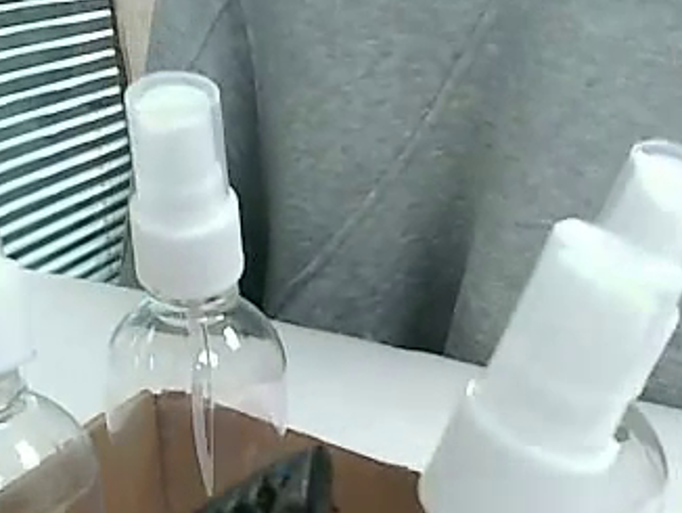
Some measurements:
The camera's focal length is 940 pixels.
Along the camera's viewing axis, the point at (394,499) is 24.8 centimetres out.
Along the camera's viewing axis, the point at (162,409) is 21.8 centimetres out.
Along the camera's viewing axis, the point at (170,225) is 19.4 centimetres out.
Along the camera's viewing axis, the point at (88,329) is 42.2 centimetres out.
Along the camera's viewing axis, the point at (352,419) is 36.6 centimetres out.
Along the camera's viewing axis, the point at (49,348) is 40.4 centimetres out.
